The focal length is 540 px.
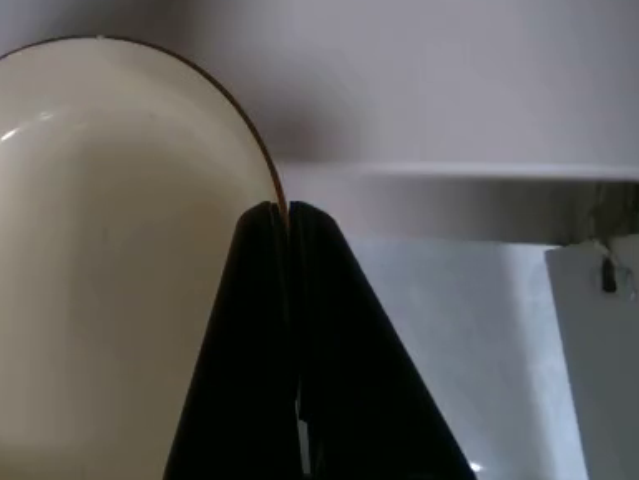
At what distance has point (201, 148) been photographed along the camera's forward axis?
6.29 inches

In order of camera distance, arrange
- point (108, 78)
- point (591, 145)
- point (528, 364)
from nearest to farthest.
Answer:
point (108, 78), point (591, 145), point (528, 364)

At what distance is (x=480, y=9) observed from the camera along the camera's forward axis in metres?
0.23

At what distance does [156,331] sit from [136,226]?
0.108 ft

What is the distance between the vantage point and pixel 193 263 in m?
0.16

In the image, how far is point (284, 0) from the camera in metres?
0.23

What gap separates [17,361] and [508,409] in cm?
56.4

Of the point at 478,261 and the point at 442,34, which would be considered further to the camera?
the point at 478,261

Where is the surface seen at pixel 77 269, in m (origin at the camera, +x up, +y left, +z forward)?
(-0.010, 0.077, 0.167)

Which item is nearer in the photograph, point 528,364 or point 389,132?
point 389,132

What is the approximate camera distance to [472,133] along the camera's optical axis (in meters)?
0.22

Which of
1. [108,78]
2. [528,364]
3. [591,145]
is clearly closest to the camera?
[108,78]

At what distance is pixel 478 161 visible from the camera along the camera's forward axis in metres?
0.22

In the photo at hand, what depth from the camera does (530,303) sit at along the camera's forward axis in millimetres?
633

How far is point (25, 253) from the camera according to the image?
0.550 ft

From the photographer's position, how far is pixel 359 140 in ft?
0.74

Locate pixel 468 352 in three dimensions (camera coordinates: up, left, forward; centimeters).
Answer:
(-12.4, -16.1, 63.1)

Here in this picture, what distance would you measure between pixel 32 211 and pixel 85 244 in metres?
0.02

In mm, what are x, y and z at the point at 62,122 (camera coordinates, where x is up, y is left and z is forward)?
(38, 82, 166)

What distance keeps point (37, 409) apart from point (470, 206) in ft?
1.32

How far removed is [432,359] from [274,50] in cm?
47.7

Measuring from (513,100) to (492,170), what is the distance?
0.03 meters
